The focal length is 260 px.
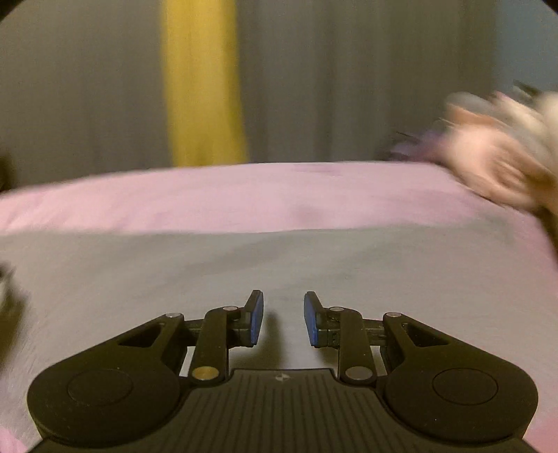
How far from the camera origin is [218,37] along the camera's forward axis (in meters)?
0.730

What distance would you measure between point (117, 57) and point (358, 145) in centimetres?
114.5

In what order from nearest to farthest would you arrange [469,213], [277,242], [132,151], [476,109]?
[277,242], [469,213], [476,109], [132,151]

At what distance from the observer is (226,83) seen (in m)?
0.855

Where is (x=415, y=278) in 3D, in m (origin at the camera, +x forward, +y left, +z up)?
(0.215, -0.122, -0.038)

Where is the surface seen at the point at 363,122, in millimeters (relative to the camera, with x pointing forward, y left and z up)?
(1020, -352, 508)

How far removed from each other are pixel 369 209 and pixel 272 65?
0.848 metres

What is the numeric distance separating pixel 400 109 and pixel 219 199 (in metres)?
1.071

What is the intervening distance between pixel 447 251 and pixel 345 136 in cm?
93.3

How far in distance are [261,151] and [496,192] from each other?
2.980ft

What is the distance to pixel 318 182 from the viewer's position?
1.142 feet

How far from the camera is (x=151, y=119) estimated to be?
896 millimetres

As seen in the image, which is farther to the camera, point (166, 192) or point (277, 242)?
point (166, 192)

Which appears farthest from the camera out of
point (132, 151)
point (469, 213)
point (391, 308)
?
point (132, 151)

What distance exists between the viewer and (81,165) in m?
0.932

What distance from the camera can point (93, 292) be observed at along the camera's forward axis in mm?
146

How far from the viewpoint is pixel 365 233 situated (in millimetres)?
260

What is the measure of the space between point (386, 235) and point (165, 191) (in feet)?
0.908

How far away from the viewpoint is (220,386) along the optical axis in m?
0.051

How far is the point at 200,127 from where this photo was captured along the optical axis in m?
0.949

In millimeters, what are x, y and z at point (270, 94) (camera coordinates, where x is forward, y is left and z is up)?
(910, 50, 566)

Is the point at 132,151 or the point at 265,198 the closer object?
the point at 265,198

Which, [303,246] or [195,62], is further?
[195,62]
